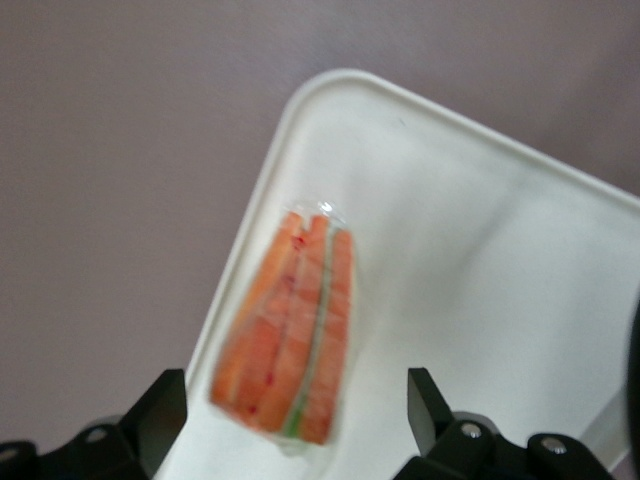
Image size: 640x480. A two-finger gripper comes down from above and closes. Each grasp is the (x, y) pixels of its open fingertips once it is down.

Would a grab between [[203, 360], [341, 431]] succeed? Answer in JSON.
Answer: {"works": true}

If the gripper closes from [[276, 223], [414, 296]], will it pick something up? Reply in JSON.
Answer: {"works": false, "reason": "slips"}

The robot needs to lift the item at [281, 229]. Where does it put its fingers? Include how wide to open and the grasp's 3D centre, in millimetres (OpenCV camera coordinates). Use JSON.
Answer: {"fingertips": [[206, 362], [348, 416]], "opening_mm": 85, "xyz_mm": [-26, 83, 215]}

